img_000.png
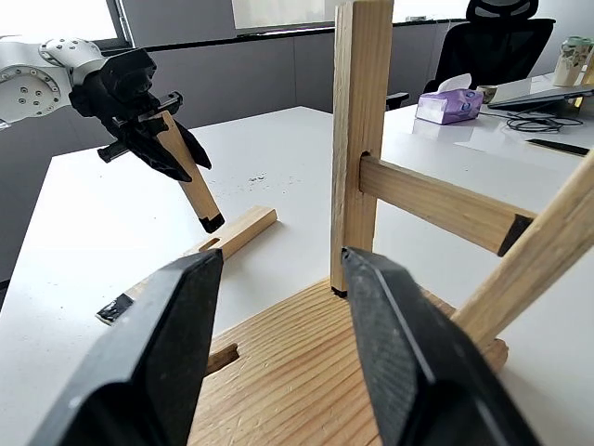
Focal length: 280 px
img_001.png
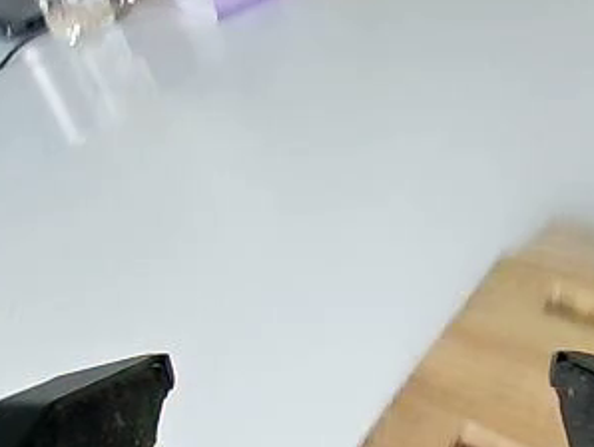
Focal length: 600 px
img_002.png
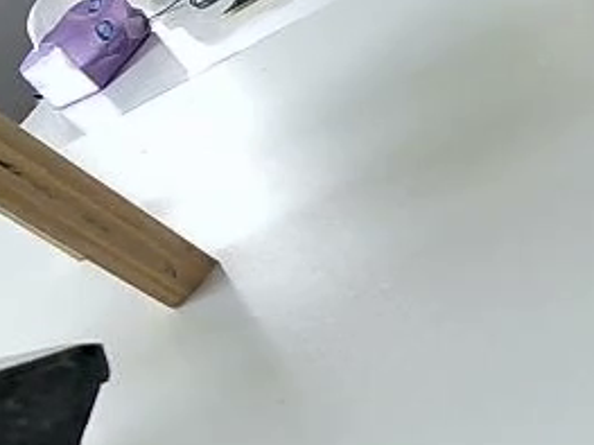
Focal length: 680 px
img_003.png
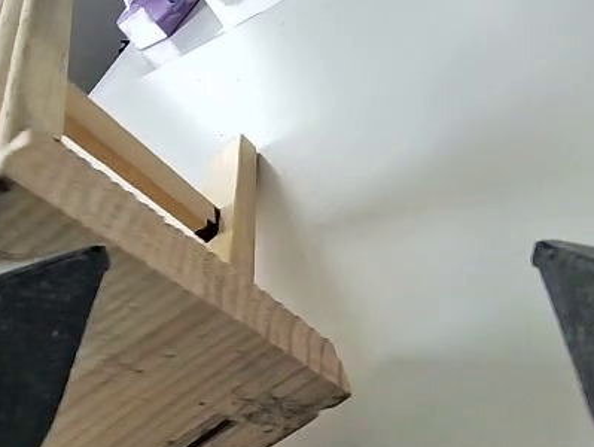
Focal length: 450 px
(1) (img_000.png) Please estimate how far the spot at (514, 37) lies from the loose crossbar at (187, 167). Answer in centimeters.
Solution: 168.8 cm.
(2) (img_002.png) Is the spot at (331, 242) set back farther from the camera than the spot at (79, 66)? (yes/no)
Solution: No.
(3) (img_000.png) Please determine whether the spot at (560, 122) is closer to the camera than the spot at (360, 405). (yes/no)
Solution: No.
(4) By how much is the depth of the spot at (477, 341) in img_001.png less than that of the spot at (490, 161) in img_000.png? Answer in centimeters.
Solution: 23.9 cm.
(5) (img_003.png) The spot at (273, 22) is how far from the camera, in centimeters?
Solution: 52.4 cm.
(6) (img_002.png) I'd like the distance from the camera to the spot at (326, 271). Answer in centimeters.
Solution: 31.5 cm.
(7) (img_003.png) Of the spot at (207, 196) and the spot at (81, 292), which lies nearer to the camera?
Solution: The spot at (81, 292).
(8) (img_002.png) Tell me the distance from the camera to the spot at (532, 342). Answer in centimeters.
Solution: 20.8 cm.
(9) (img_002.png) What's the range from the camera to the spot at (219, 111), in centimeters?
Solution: 55.5 cm.
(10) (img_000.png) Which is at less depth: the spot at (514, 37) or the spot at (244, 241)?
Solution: The spot at (244, 241).
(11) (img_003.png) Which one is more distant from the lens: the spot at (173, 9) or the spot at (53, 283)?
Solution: The spot at (173, 9).
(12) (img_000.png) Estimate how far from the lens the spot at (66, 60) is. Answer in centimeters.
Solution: 29.2 cm.
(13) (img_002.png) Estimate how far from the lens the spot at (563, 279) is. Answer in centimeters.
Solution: 21.8 cm.
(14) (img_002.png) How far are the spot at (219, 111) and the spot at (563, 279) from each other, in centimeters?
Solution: 37.8 cm.
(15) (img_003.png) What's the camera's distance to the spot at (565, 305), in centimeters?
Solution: 8.0 cm.
